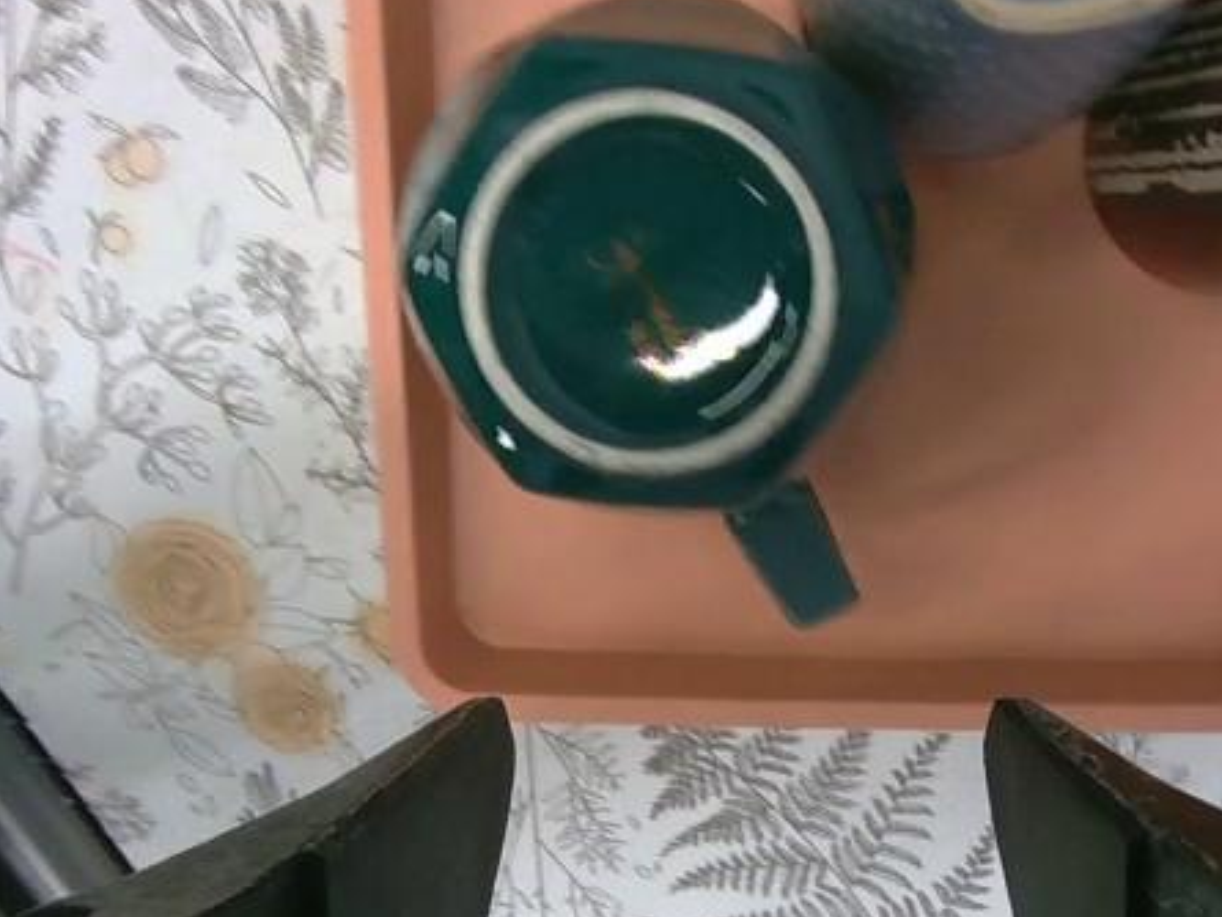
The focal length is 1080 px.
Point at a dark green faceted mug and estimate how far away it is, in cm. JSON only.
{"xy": [660, 210], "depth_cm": 13.1}
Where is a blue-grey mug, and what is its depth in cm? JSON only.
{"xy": [981, 31], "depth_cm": 14.6}
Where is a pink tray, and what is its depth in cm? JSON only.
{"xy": [1110, 490], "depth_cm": 26.0}
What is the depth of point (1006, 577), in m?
0.27
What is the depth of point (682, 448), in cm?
14.0
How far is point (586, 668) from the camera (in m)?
0.27
